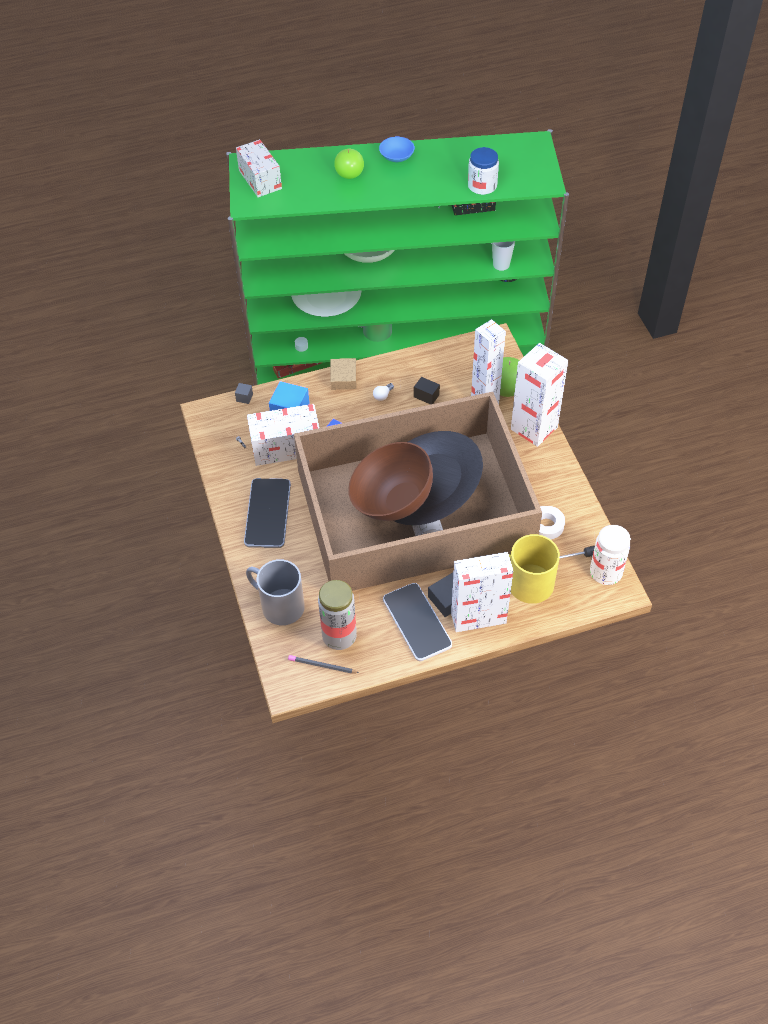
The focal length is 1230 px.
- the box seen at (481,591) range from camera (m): 2.13
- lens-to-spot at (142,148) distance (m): 4.39
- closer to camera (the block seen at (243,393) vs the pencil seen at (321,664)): pencil
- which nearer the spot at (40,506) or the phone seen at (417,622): phone seen at (417,622)
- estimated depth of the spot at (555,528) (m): 2.34
